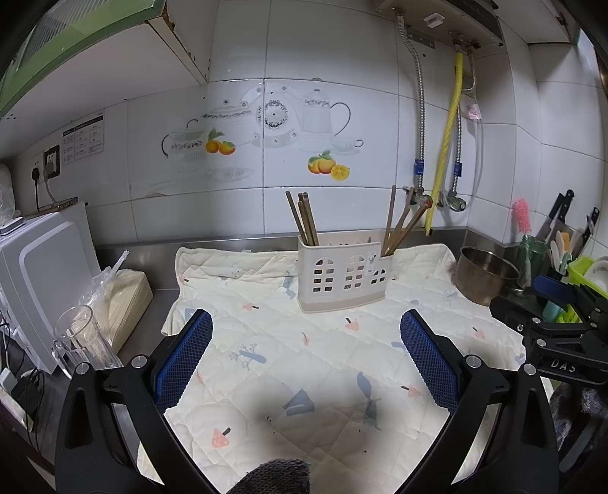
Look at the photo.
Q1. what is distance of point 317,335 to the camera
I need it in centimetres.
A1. The camera is 39.0 cm from point 317,335.

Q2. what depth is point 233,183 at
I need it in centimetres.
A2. Around 48.5 cm.

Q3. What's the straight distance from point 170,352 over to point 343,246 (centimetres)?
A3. Approximately 35.8 cm.

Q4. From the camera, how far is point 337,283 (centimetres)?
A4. Looks like 43.9 cm.

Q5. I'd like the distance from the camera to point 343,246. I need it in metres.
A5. Looks like 0.408 m.

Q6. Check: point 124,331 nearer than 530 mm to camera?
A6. Yes.

